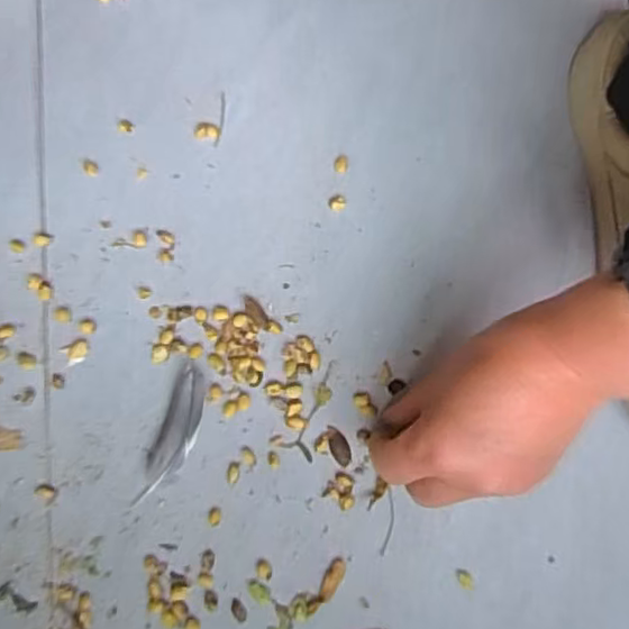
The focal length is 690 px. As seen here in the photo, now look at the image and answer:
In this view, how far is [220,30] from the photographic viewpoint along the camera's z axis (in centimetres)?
44.2

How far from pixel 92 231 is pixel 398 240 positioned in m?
0.19

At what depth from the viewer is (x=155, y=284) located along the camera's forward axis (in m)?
0.41

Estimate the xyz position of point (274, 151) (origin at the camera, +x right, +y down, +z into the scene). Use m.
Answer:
(-0.025, -0.102, 0.430)

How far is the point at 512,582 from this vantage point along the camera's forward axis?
389 millimetres

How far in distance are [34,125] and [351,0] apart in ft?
0.73

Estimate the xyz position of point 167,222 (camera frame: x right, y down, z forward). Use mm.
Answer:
(-89, -56, 416)

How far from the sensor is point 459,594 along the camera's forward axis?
15.16 inches

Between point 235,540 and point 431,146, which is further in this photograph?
point 431,146

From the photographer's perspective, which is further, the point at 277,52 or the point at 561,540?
the point at 277,52

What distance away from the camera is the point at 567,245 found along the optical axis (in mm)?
428

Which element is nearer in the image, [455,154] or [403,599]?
[403,599]

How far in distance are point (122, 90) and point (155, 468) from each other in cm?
23.7

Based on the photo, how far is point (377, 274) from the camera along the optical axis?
0.42m

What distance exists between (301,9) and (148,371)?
0.836 ft

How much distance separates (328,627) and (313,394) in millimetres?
123

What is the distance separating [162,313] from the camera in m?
0.41

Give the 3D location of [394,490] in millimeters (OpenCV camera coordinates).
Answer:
(45, 98, 395)

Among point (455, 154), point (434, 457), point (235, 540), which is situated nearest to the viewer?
point (434, 457)

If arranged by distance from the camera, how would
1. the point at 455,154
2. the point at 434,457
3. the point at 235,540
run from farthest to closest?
the point at 455,154 → the point at 235,540 → the point at 434,457

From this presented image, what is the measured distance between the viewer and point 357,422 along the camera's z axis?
39.9cm

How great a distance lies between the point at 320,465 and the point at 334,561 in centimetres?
5.1

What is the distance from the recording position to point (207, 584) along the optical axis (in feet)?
1.23
